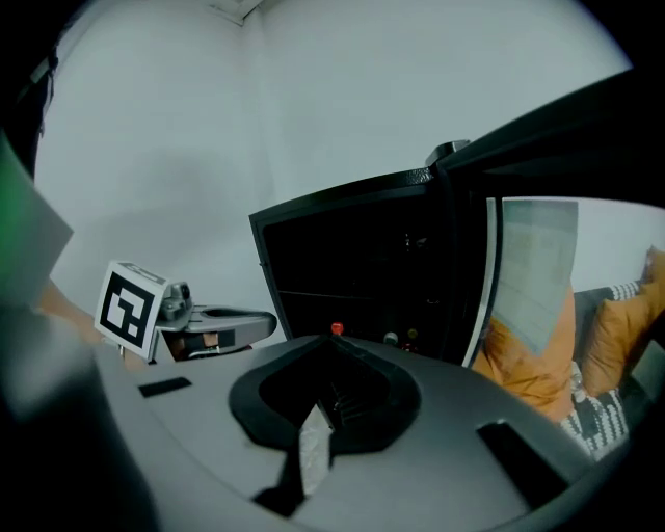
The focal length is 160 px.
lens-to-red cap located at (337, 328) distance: 35.5 cm
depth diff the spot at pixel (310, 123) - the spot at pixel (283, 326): 12.5 cm
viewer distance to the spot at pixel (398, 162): 43.5 cm
